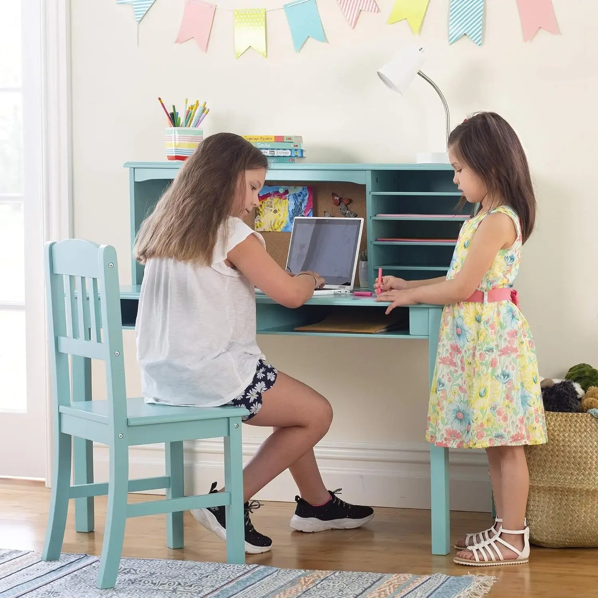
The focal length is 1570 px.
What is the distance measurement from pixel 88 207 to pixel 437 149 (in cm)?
129

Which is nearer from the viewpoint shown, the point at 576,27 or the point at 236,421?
the point at 236,421

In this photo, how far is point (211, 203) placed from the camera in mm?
3771

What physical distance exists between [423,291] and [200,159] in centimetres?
64

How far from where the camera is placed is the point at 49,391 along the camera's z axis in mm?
5422

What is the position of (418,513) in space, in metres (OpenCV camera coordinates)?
(0.37, 0.66, 4.81)

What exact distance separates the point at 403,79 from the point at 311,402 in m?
1.06

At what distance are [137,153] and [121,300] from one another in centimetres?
91

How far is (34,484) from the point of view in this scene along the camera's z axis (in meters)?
5.44

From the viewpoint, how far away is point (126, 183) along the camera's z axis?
209 inches

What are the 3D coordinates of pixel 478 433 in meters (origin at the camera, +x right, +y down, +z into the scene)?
(0.44, 0.33, 3.82)

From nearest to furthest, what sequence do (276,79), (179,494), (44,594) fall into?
(44,594) < (179,494) < (276,79)

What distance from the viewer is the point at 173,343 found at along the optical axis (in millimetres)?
3758

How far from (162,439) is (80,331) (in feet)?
1.15

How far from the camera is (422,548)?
4161 mm

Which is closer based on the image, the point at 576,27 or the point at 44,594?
the point at 44,594

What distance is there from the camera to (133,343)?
5.37m

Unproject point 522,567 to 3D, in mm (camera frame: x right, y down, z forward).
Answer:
(550, 659, 3845)

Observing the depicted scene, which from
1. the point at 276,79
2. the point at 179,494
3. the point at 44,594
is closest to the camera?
the point at 44,594

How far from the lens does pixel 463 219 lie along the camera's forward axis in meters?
4.43

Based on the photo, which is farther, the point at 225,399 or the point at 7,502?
the point at 7,502

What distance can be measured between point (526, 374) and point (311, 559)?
73 centimetres

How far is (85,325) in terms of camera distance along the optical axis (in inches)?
146
